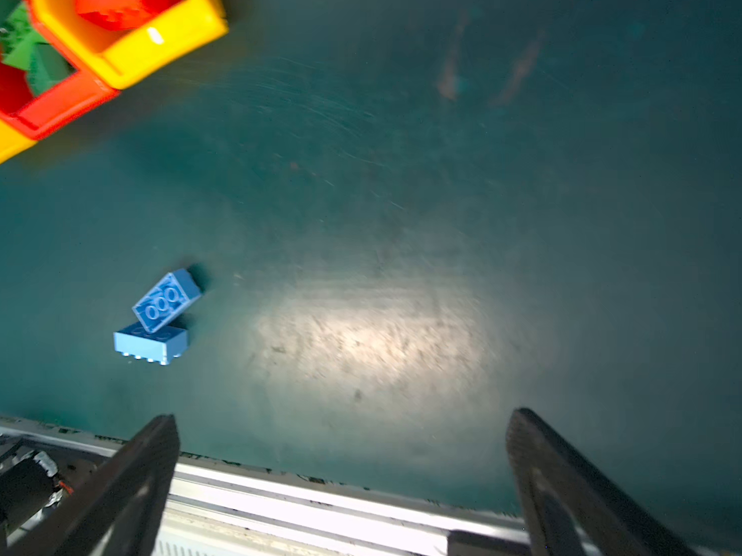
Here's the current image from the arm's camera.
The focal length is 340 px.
Query: What offset, measured in the gripper's frame, separates the fingertips from the bright green plastic brick at x=21, y=37?
Result: Left 26.7 centimetres; up 10.4 centimetres; forward 28.4 centimetres.
Query: how much do we shift the wrist sideways to center the fingers on the light blue lego at x=175, y=292
Result: Left 14.3 centimetres.
